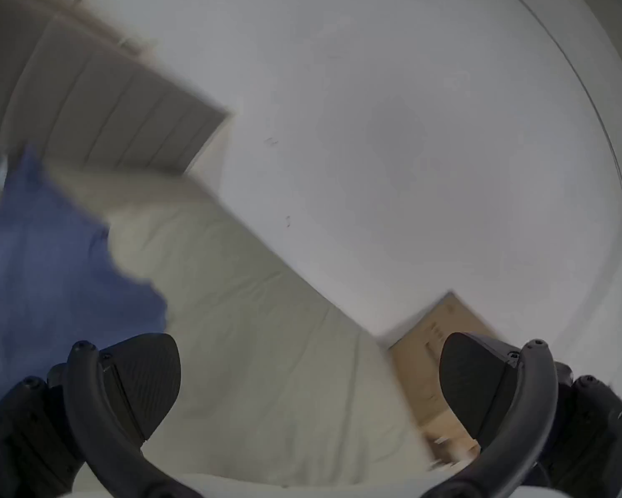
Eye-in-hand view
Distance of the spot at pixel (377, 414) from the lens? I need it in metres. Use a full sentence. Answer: The camera is separated from the spot at pixel (377, 414) by 0.650 meters.
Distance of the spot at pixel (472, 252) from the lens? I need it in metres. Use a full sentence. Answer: The camera is separated from the spot at pixel (472, 252) by 1.131 meters.
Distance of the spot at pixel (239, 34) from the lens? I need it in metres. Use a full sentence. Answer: The camera is separated from the spot at pixel (239, 34) by 0.890 meters.
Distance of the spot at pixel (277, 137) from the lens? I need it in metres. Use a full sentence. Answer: The camera is separated from the spot at pixel (277, 137) by 1.049 meters.
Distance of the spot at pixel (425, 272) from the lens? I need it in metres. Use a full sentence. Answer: The camera is separated from the spot at pixel (425, 272) by 1.180 meters.
